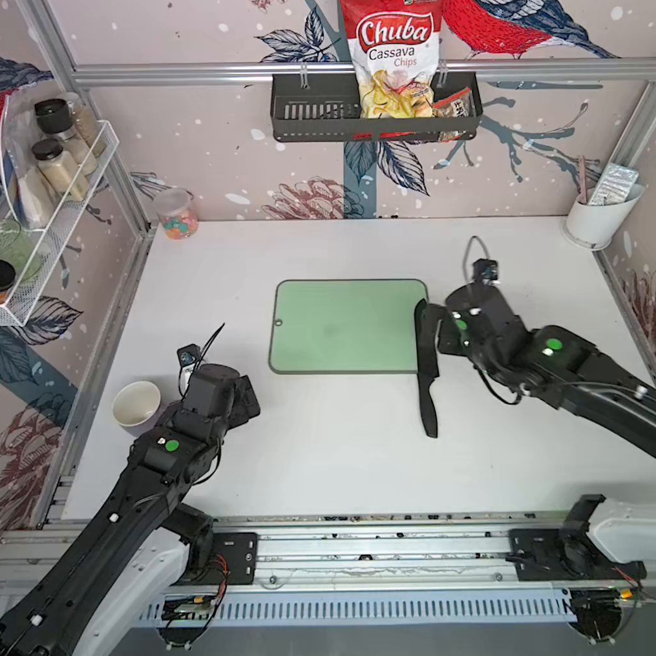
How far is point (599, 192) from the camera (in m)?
1.097
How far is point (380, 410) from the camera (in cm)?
88.9
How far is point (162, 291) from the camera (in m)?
1.099
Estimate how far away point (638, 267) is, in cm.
107.8
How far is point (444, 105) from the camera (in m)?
0.885
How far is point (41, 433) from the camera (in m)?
0.874
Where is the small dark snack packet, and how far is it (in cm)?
(459, 105), 86.9 cm
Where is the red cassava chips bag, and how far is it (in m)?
(393, 33), 0.805 m
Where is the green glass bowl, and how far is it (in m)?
(7, 241), 0.715 m
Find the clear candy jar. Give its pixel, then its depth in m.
(178, 218), 1.180 m
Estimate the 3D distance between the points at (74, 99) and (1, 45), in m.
0.126
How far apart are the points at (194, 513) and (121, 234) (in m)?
0.767
